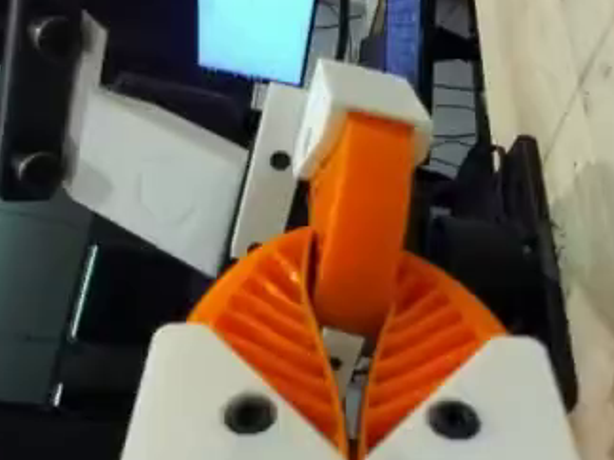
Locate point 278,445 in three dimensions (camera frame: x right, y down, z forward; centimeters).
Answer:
(-0.5, 3.8, 12.2)

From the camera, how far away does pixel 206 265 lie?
30.5 cm

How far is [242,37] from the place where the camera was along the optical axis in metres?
2.038

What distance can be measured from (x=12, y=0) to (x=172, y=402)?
0.232 metres

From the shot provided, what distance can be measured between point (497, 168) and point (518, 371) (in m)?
0.402

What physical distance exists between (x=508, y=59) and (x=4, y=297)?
158.21 inches

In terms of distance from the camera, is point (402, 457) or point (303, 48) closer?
point (402, 457)

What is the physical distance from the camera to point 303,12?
6.213 ft

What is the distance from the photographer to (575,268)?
0.397 meters

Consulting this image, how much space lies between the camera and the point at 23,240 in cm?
417.9

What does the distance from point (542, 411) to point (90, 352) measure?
4.268 m

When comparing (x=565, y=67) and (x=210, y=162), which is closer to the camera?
(x=210, y=162)

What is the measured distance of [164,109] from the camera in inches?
12.90

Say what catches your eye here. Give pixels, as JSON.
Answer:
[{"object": "holder", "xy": [356, 105]}]

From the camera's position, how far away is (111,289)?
166.76 inches

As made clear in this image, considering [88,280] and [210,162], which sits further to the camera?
[88,280]

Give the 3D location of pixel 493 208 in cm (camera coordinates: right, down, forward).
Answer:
(13.8, -1.6, 50.9)

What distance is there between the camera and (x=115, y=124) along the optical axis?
0.314 m
